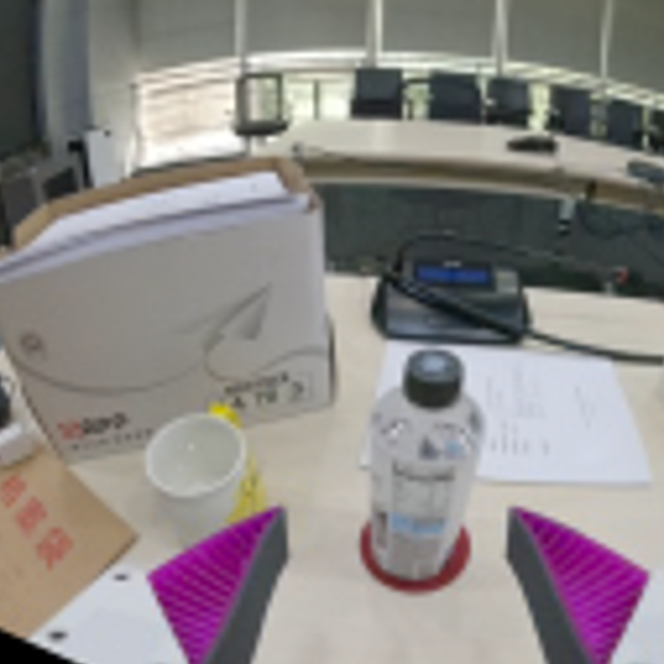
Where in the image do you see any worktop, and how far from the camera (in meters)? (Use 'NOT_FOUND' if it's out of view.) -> (588,504), 0.351 m
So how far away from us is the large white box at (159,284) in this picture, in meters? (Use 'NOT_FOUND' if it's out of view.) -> The large white box at (159,284) sits about 0.350 m away.
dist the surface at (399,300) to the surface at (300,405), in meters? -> ~0.222 m
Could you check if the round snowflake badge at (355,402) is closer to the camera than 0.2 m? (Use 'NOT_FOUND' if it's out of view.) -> NOT_FOUND
